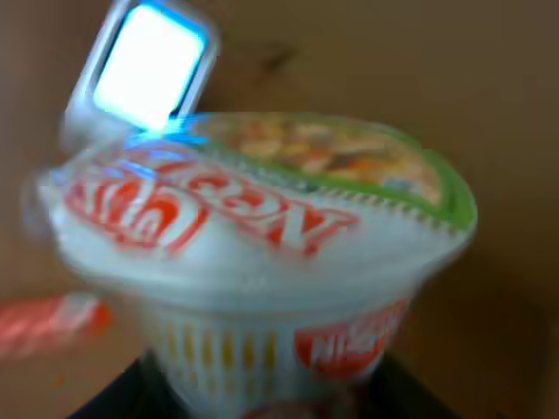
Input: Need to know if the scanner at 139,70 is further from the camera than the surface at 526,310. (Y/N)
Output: N
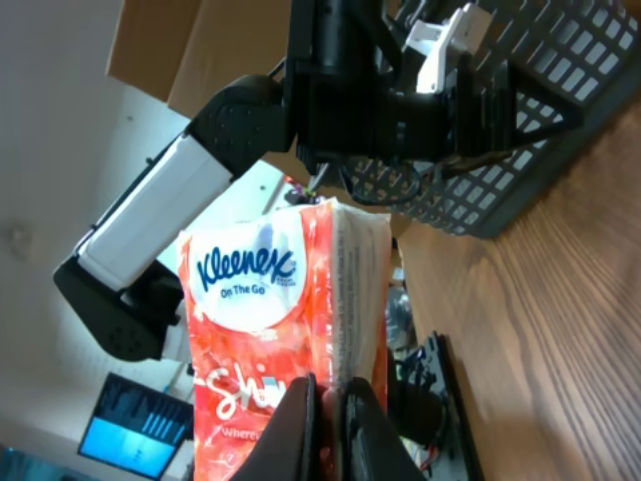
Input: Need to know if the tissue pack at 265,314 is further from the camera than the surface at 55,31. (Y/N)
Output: N
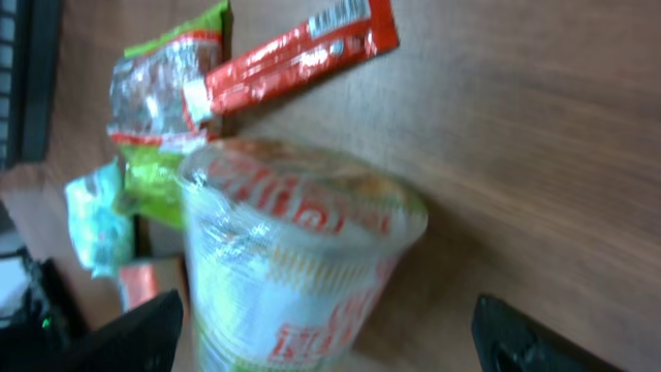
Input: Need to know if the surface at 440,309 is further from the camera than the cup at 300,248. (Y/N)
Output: Y
